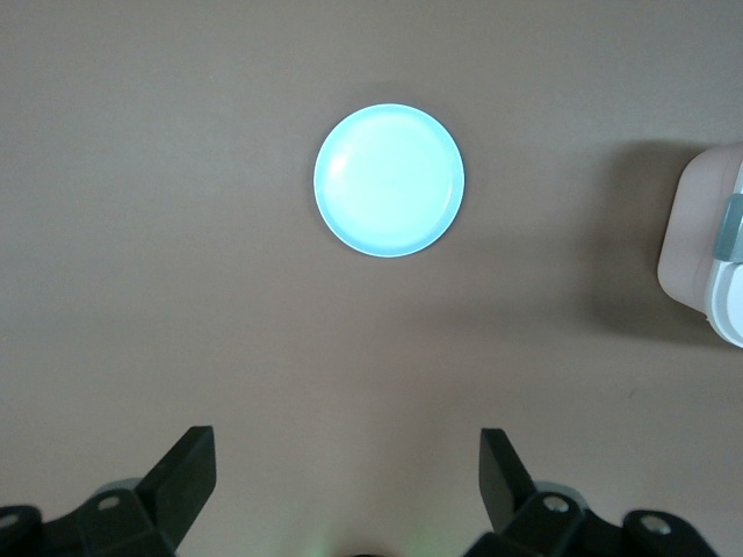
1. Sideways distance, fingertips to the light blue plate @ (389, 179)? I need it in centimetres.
Roughly 2.8 cm to the right for the light blue plate @ (389, 179).
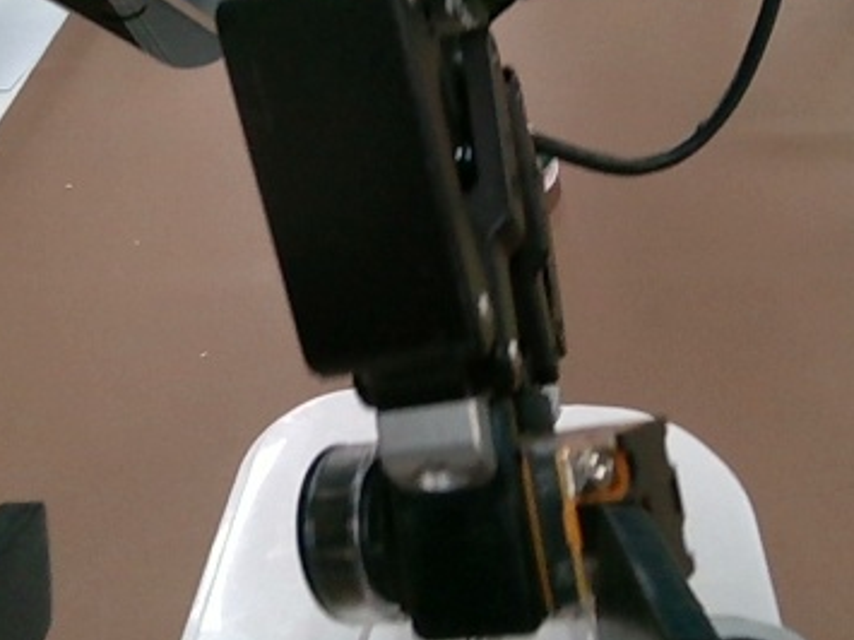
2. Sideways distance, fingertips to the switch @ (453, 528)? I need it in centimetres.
Roughly 2.7 cm to the right for the switch @ (453, 528).
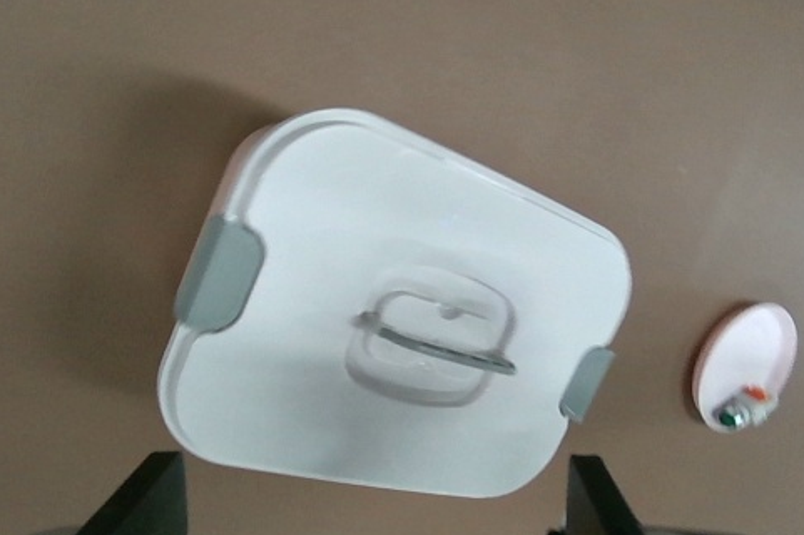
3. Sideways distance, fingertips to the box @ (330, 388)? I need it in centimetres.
Roughly 4.6 cm to the left for the box @ (330, 388).
